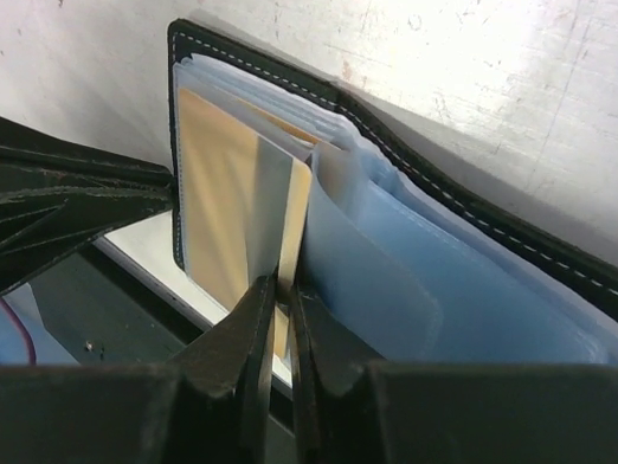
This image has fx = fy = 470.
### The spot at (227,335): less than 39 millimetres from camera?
Nope

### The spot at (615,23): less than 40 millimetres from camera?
Nope

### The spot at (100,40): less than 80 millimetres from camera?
Nope

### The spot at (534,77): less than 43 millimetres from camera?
Nope

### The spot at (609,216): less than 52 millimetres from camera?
Nope

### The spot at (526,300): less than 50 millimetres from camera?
Nope

